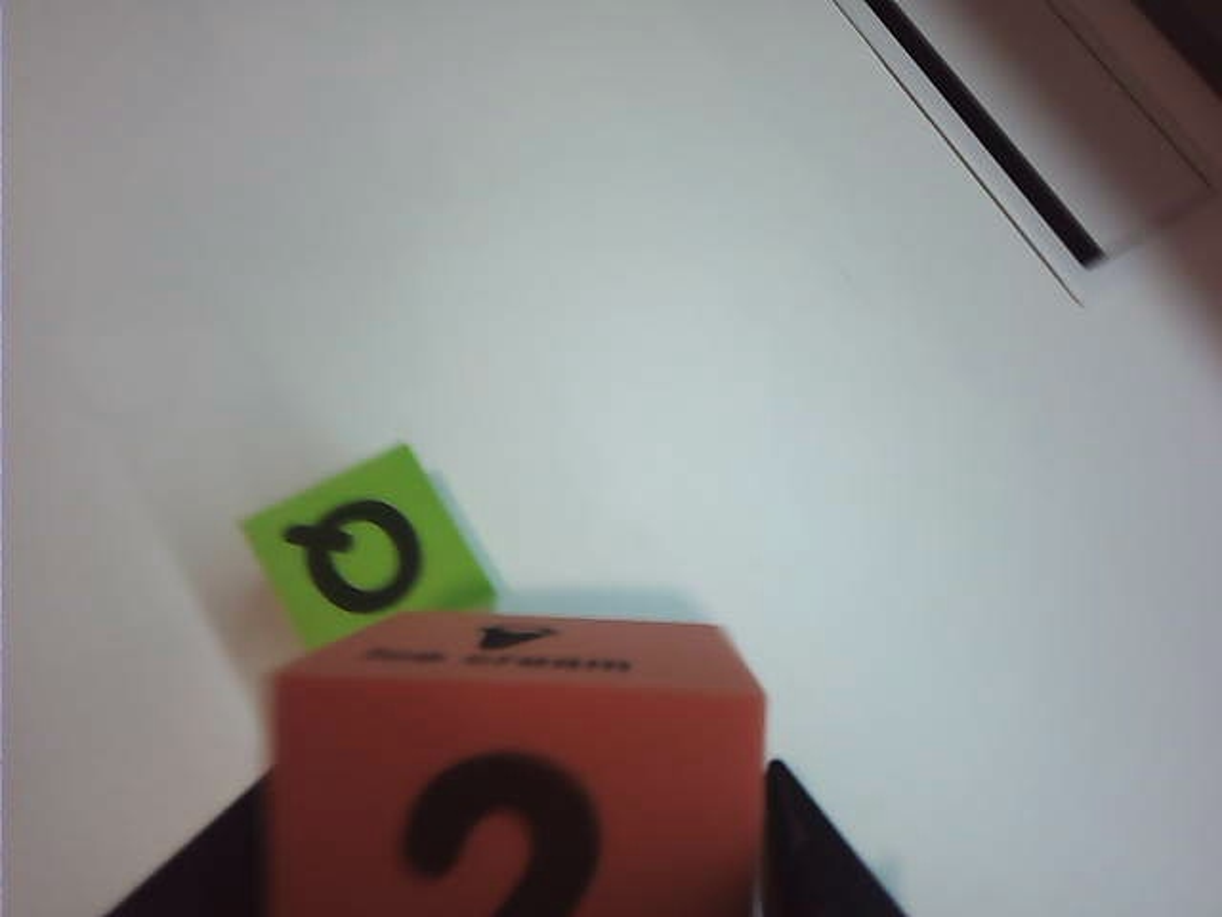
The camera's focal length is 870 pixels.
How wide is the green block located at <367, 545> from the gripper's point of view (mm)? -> around 48 mm
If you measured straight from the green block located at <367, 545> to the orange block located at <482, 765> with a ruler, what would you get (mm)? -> around 158 mm
